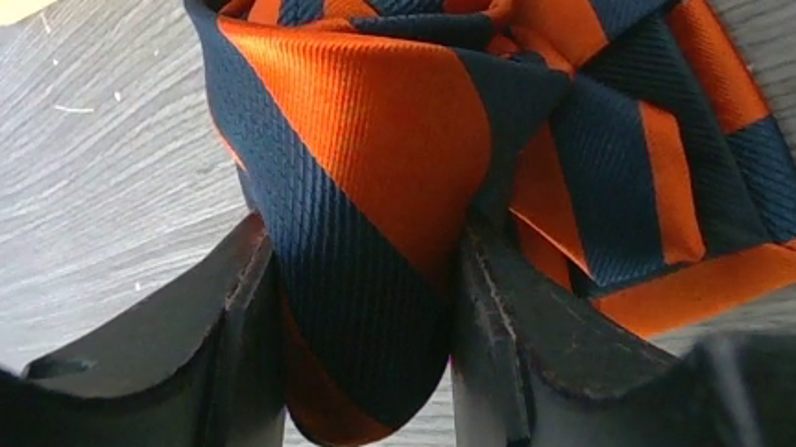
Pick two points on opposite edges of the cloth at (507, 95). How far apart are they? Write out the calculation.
Real span: about 8.1 cm
Edge pixels: (245, 191), (717, 19)
Span in pixels = sqrt((717 - 245)^2 + (191 - 19)^2) = 502 px
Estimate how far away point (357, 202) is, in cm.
10.7
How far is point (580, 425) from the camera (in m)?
0.055
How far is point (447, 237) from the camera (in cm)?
11.4
